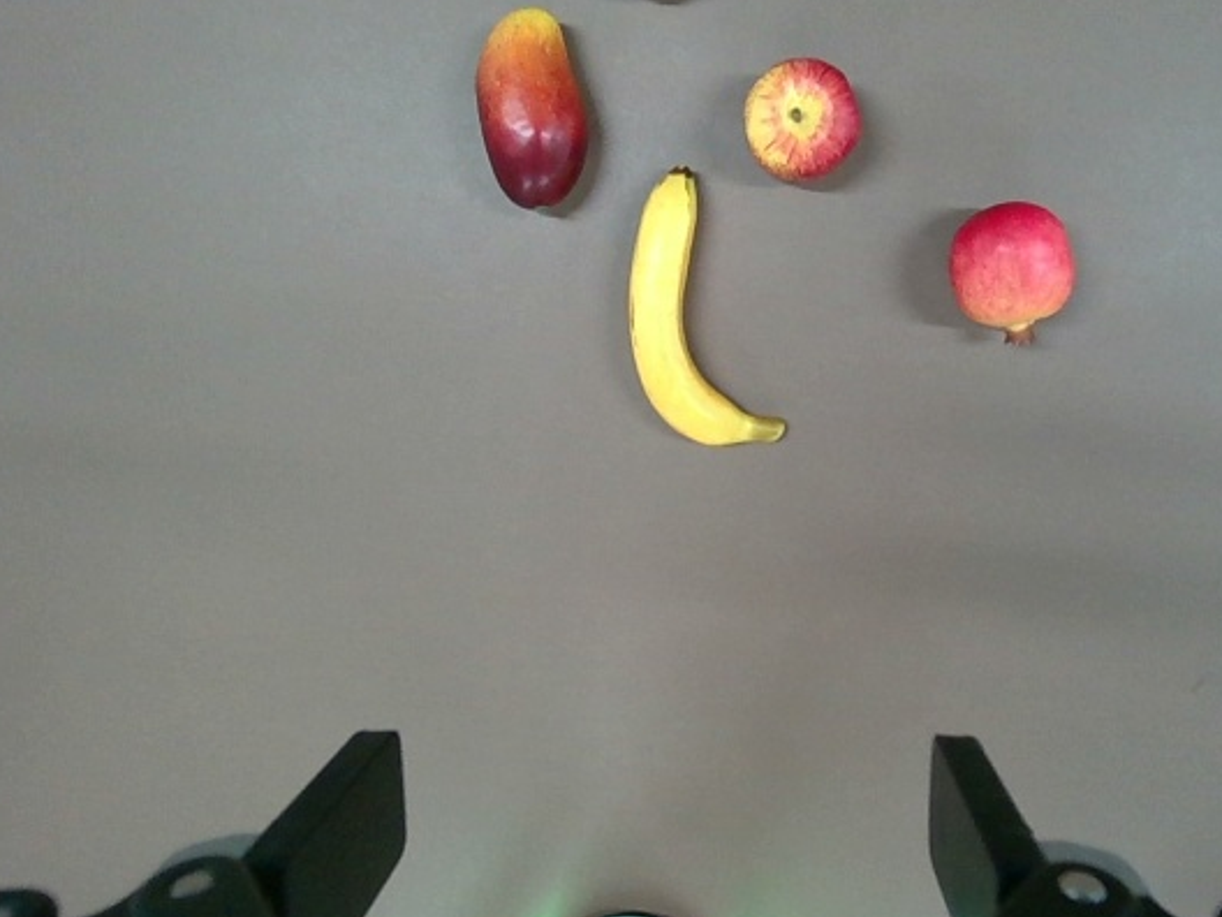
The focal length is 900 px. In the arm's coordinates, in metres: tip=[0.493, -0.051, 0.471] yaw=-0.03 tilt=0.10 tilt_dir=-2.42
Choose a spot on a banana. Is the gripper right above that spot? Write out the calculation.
Banana: pixel (697, 411)
Where the gripper would land: (758, 427)
Error right in the image: about -0.040 m
Error up in the image: about 0.013 m
Image right, in the arm's axes = (cos(yaw), sin(yaw)) = (cos(-0.03), sin(-0.03)) = (1.000, -0.030)
Image up, in the arm's axes = (-sin(yaw), cos(yaw)) = (0.030, 1.000)
Move = error right * image right + error up * image up = -0.040 * (1.000, -0.030) + 0.013 * (0.030, 1.000) = (-0.040, 0.014) m
Goal = tip + move = (0.493, -0.051) + (-0.040, 0.014) = (0.453, -0.037) m
Length of the move = sqrt((-0.040)^2 + 0.014^2) = 0.042 m
Lined up (within 0.02 m)? 0.042 >= 0.02, so no
